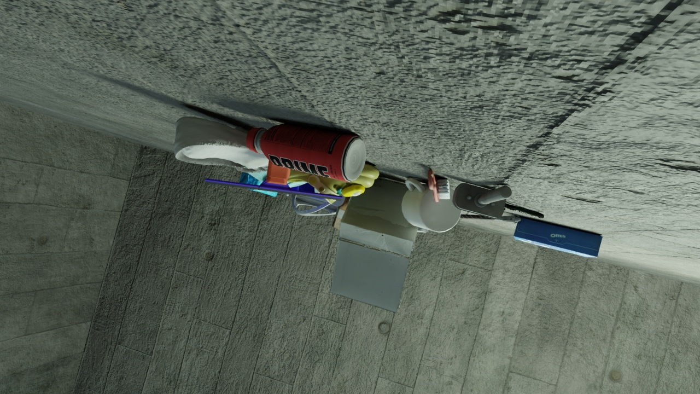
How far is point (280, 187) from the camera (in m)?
0.822
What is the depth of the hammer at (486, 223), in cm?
133.3
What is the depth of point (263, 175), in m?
1.117
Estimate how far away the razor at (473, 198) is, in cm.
81.1
